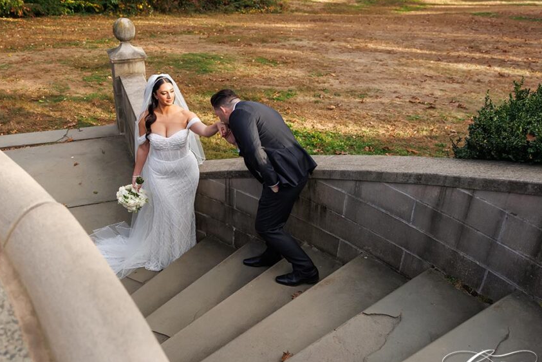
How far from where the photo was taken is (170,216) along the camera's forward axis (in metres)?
6.48

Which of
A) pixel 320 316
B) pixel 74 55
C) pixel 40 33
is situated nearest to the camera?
pixel 320 316

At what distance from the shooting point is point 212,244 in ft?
22.1

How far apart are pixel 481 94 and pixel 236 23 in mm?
11387

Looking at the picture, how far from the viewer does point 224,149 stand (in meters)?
7.63

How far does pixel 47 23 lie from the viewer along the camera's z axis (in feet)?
60.4

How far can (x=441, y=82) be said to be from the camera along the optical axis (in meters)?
10.6

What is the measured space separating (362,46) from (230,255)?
9.95 meters

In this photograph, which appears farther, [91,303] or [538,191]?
[538,191]

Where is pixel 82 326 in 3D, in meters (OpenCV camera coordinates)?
(-0.73, 0.56, 1.98)

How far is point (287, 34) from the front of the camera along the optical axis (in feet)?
53.8

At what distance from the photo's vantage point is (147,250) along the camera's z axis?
6.65m

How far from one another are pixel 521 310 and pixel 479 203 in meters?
0.86

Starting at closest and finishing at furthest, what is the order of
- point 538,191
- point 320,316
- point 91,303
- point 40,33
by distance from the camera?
point 91,303 < point 538,191 < point 320,316 < point 40,33

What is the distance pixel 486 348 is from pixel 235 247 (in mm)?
3513

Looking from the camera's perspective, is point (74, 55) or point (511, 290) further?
point (74, 55)

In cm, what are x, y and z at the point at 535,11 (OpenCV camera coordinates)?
(1010, -649, 2030)

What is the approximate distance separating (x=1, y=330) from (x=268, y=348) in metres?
2.56

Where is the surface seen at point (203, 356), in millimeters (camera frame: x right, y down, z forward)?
(-600, 1564, 4583)

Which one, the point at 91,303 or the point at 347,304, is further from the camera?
the point at 347,304

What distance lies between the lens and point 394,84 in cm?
1070

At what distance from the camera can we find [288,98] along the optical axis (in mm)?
9793

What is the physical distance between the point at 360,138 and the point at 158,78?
10.0 ft
